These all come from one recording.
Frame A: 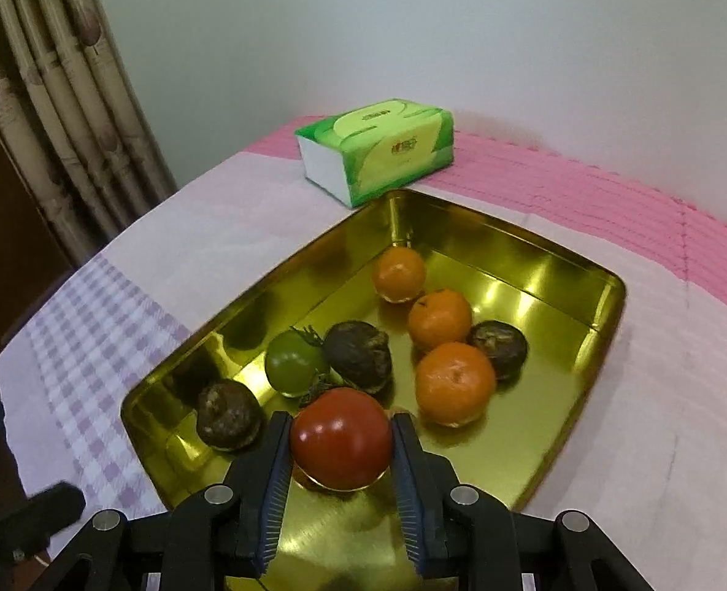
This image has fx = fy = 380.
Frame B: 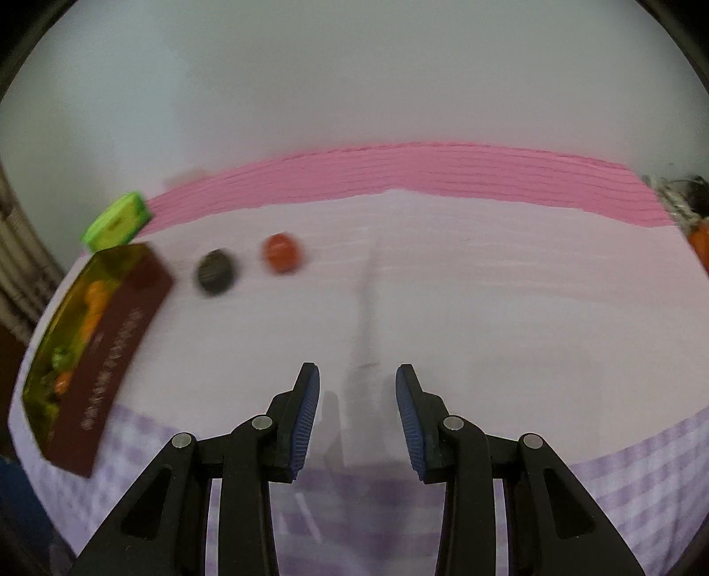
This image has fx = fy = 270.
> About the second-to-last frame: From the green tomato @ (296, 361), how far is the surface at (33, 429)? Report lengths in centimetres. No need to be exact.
25 cm
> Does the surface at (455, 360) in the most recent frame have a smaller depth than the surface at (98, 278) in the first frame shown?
yep
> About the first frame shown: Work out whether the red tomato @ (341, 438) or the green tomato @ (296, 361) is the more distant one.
the green tomato
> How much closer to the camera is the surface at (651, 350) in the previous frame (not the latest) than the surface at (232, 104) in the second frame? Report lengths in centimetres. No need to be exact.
12 cm
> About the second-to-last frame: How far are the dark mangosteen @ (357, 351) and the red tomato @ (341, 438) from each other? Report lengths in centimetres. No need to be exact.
10 cm
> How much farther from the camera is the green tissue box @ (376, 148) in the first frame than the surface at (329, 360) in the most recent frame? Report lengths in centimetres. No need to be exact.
17 cm
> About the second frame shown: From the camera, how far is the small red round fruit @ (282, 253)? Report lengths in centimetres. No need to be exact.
20 cm
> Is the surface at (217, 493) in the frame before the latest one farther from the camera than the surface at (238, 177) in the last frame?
nope
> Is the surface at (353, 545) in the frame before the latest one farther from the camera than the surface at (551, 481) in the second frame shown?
yep
